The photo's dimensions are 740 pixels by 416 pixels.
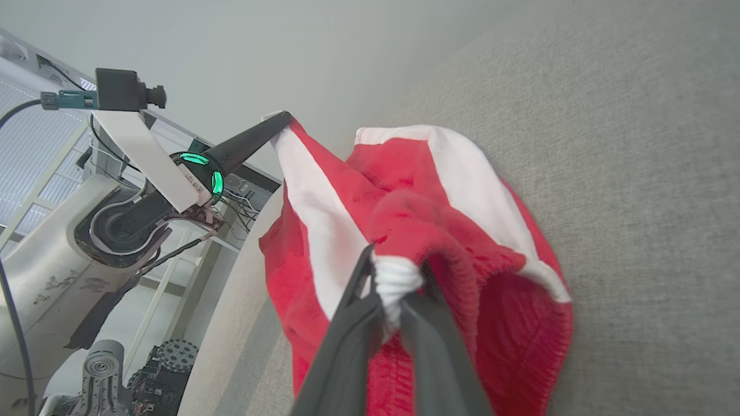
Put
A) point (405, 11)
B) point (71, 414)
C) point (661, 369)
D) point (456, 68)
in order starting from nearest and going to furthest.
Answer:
point (661, 369) < point (456, 68) < point (405, 11) < point (71, 414)

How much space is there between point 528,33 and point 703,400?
263 mm

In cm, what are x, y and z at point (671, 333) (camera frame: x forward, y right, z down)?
(10.5, 9.9, 4.1)

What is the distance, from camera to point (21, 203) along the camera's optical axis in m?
1.87

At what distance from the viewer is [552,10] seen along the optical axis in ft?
0.84

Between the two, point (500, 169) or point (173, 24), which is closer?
point (500, 169)

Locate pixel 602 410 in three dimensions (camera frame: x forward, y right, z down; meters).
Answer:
(0.110, 0.080, 0.069)

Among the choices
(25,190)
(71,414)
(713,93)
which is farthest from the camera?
(25,190)

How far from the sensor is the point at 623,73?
0.17 metres

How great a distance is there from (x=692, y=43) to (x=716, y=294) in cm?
12.2

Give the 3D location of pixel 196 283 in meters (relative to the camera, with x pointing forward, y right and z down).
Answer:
(2.213, -1.098, 0.480)

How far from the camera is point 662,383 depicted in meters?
0.10

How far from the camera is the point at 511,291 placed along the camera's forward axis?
139 mm

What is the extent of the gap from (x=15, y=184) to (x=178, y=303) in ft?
3.51

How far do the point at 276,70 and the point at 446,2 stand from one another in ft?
1.24

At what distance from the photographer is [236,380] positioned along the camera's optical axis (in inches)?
15.06

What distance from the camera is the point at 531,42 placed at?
25.6 cm

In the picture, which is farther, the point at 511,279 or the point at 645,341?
the point at 511,279

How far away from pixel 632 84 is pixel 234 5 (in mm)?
683

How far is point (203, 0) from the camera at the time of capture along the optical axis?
65.1cm

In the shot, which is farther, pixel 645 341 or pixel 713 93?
pixel 713 93

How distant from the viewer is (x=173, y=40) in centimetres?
74.7
